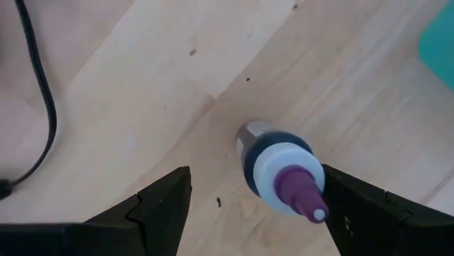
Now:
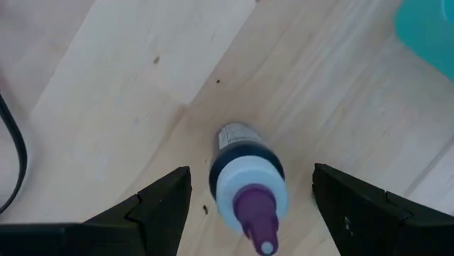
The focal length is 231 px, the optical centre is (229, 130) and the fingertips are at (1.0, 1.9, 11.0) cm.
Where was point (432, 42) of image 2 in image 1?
out of view
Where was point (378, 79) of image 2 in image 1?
[398, 96]
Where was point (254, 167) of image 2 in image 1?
[294, 150]
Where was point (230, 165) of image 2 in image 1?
[269, 149]
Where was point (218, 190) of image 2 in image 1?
[256, 172]
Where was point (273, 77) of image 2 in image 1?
[300, 82]
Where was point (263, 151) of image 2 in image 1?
[297, 140]
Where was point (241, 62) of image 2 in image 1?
[272, 64]
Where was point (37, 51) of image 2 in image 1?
[82, 31]
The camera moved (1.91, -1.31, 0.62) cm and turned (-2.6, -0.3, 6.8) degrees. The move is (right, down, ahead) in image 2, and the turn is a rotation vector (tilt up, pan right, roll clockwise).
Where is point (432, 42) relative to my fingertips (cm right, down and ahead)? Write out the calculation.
In image 1: out of view, so can't triangulate
Depth ≈ 15.1 cm
Right of the camera ≈ 13.5 cm
Down from the camera ≈ -5.8 cm
From the fingertips = (right, down, depth) - fingertips = (13.5, -5.8, 15.1) - (1.0, 1.9, 11.0) = (12.5, -7.7, 4.1) cm
Between the fingers? no
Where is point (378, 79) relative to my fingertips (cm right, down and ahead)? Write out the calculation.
In image 1: (398, 96)
Lens distortion: small
Corrected for the turn = (398, 96) rotated by (2.6, 0.3, -6.8) degrees = (396, 65)
Disparity in x = 396 - 378 = 18 px
Pixels from centre = 396 - 229 = 167 px
Depth = (focal length · move right - pixels from centre · move ahead) / disparity = (231 · 1.91 - 167 · 0.62) / 18 = (441.21 - 103.54) / 18 = 337.67 / 18 = 18.8 cm
Right of the camera ≈ 12.4 cm
Down from the camera ≈ -4.2 cm
From the fingertips = (right, down, depth) - fingertips = (12.4, -4.2, 18.8) - (1.0, 1.9, 11.0) = (11.4, -6.1, 7.8) cm
Between the fingers? no
